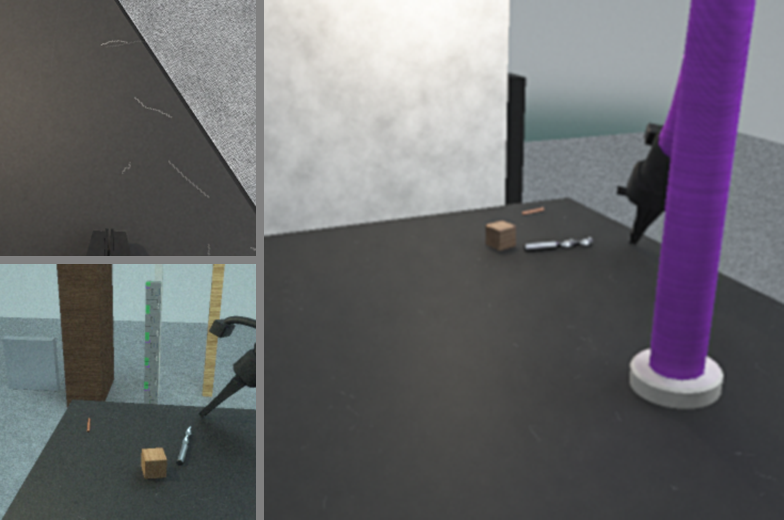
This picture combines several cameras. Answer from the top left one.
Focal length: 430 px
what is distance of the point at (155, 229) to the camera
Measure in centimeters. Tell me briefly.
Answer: The depth of the point at (155, 229) is 15.3 centimeters.
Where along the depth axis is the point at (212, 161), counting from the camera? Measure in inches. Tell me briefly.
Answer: From the viewpoint of this photo, the point at (212, 161) is 6.2 inches away.
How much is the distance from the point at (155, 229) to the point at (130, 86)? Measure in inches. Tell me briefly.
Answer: Between the point at (155, 229) and the point at (130, 86), the distance is 2.2 inches.
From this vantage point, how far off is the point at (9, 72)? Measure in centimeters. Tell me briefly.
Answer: The distance from the camera to the point at (9, 72) is 18.0 centimeters.
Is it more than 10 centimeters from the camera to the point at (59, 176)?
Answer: yes
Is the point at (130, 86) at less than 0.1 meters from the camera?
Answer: no
